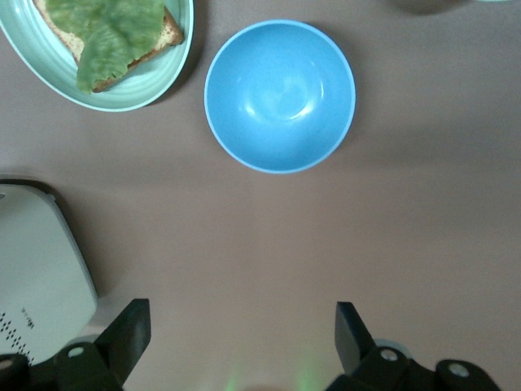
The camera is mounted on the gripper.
the blue bowl at (279, 89) width ... 5 inches.
the blue bowl at (279, 89) observed depth ... 13 inches.
3D dist the toast plate at (37, 45) to the blue bowl at (279, 89) ... 10 inches.
